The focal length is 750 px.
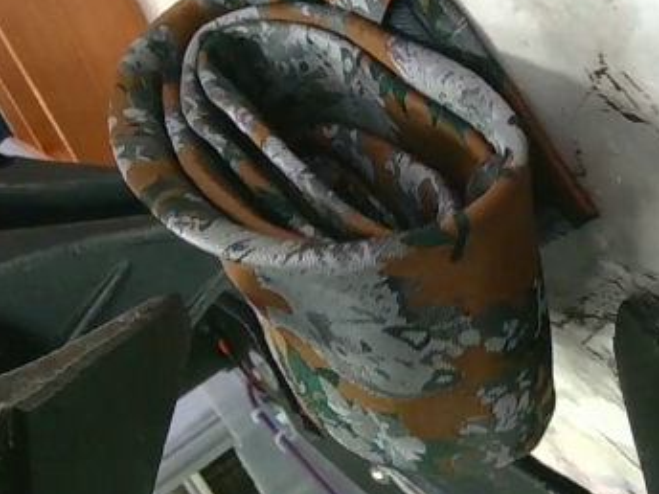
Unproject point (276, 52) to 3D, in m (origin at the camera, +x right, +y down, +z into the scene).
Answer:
(-0.011, -0.042, 0.164)

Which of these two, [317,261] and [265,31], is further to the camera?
[265,31]

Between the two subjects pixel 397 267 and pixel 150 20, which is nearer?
pixel 397 267

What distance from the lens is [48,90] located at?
287 mm

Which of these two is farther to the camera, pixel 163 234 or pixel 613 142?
pixel 163 234

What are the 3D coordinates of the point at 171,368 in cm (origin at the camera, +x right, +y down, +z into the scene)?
(-2.9, 2.3, 14.7)

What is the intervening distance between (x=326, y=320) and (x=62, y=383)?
41 millimetres

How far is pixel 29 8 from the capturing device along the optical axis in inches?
10.94

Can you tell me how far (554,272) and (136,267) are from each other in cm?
10.7

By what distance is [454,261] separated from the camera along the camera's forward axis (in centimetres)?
11.7

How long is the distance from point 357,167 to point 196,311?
0.239 ft

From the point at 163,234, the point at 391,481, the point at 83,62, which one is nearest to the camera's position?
the point at 163,234

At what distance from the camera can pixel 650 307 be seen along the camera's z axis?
13.2 cm

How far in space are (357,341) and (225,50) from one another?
0.07m

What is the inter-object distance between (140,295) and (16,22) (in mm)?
129

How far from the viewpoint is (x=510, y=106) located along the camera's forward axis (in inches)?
5.38

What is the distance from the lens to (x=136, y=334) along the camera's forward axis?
0.13 m

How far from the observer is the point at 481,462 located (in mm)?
146

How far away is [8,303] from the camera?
0.21m

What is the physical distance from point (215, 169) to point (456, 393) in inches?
2.43

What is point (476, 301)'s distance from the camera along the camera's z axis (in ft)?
0.40

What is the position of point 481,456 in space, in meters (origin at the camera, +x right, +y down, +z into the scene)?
(0.030, 0.041, 0.144)

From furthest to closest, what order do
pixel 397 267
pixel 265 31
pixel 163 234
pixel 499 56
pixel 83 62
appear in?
1. pixel 83 62
2. pixel 163 234
3. pixel 265 31
4. pixel 499 56
5. pixel 397 267
